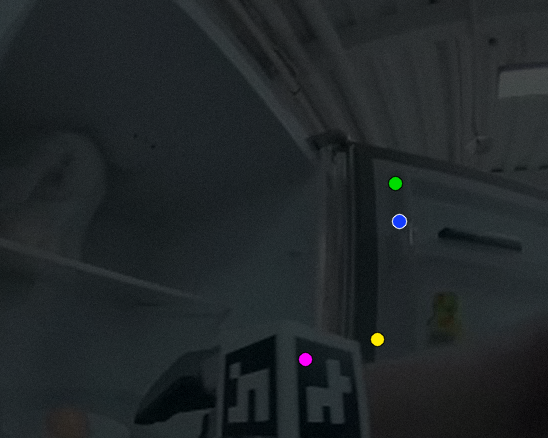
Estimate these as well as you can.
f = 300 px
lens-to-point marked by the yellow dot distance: 362 mm
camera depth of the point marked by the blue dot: 423 mm
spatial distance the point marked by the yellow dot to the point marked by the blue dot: 169 mm
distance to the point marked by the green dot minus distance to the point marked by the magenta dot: 310 mm
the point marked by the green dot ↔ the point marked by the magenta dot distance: 374 mm
